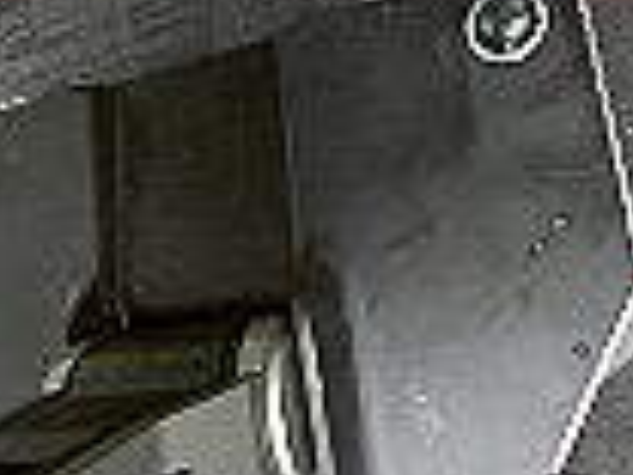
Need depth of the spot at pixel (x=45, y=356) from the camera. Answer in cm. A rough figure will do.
I'd estimate 46 centimetres.
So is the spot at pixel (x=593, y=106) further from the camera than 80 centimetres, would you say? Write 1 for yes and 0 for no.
0
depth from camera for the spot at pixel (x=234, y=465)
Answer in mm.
293 millimetres from the camera.
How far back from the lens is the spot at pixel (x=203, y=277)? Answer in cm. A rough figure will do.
46 centimetres from the camera.
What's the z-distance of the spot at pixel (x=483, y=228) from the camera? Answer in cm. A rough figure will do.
Around 38 centimetres.
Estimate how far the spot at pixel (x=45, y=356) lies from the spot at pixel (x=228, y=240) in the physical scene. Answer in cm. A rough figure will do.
That's roughly 19 centimetres.
